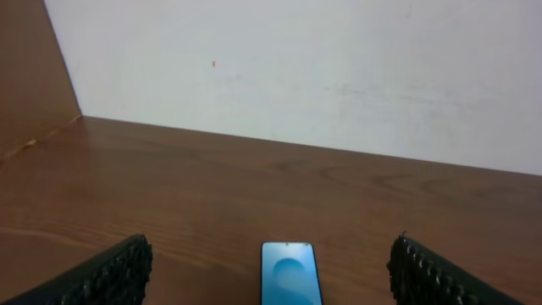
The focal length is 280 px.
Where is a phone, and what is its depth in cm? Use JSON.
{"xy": [290, 283], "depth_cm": 34.8}
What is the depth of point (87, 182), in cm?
48.6
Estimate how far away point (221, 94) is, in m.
0.617
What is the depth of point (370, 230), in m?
0.442
